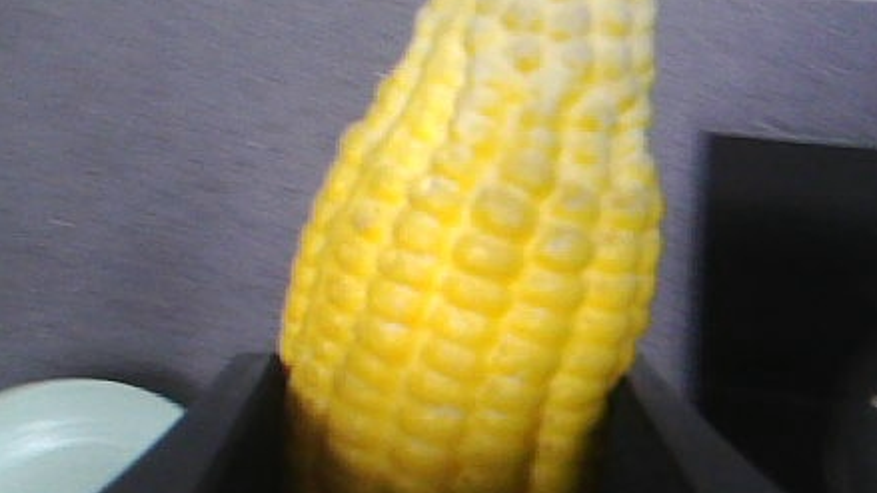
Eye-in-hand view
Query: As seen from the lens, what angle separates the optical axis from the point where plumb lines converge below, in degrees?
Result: 32 deg
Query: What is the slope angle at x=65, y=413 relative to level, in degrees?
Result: 34 deg
